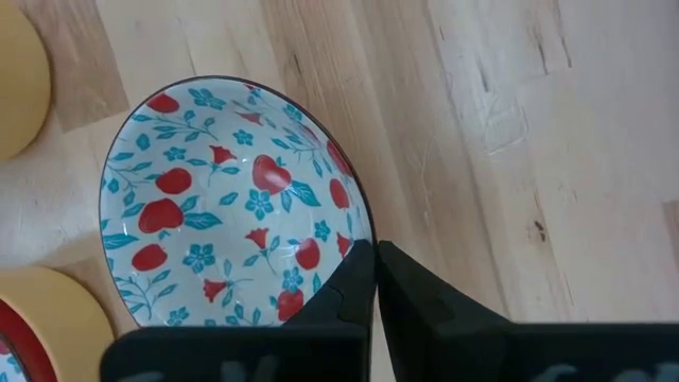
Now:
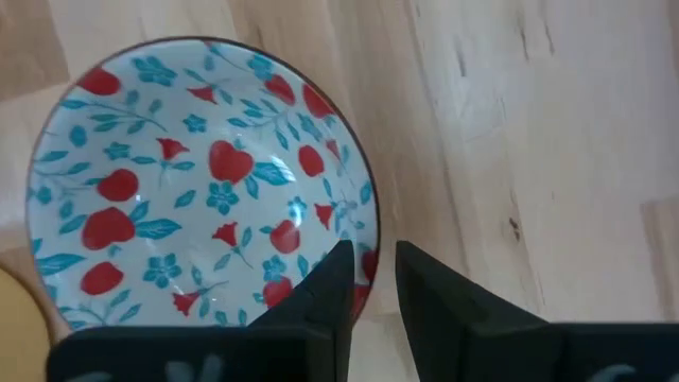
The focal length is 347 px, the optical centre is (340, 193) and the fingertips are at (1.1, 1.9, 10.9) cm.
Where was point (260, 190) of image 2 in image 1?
[293, 206]
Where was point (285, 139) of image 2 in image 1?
[320, 168]
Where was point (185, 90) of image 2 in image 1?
[234, 113]
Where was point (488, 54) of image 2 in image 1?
[509, 70]
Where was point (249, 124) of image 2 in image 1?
[290, 147]
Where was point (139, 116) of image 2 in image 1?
[195, 128]
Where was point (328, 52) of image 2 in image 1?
[360, 74]
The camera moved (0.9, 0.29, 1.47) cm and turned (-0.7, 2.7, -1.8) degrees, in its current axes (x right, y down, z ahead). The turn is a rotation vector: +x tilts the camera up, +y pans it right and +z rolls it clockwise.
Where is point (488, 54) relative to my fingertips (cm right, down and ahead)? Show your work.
In image 1: (509, 70)
Lens distortion: small
With the camera's turn undone = (509, 70) rotated by (0.7, -2.7, 1.8) degrees = (494, 73)
Shift in y = 73 - 54 = 19 px
Pixels from centre = 73 - 193 = -120 px
Depth = (focal length × move down - pixels from centre × move ahead) / shift = (347 × 0.29 - (-120) × 1.47) / 19 = (100.63 - (-176.4)) / 19 = 277.03 / 19 = 14.6 cm
Right of the camera = (x - centre x) × depth / focal length = (488 - 340) × 14.6 / 347 = 6.2 cm
Down from the camera = (y - centre y) × depth / focal length = (54 - 193) × 14.6 / 347 = -5.8 cm
From the fingertips = (right, down, depth) - fingertips = (6.2, -5.8, 14.6) - (1.1, 1.9, 10.9) = (5.1, -7.7, 3.7) cm
Between the fingers? no
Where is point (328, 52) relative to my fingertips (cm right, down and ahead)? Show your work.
In image 1: (360, 74)
Lens distortion: small
With the camera's turn undone = (360, 74) rotated by (0.7, -2.7, 1.8) degrees = (347, 70)
Shift in x = 347 - 328 = 19 px
Pixels from centre = 347 - 340 = 7 px
Depth = (focal length × move right - pixels from centre × move ahead) / shift = (347 × 0.9 - 7 × 1.47) / 19 = (312.3 - 10.29) / 19 = 302.01 / 19 = 15.9 cm
Right of the camera = (x - centre x) × depth / focal length = (328 - 340) × 15.9 / 347 = -0.5 cm
Down from the camera = (y - centre y) × depth / focal length = (52 - 193) × 15.9 / 347 = -6.5 cm
From the fingertips = (right, down, depth) - fingertips = (-0.5, -6.5, 15.9) - (1.1, 1.9, 10.9) = (-1.6, -8.4, 5.0) cm
Between the fingers? no
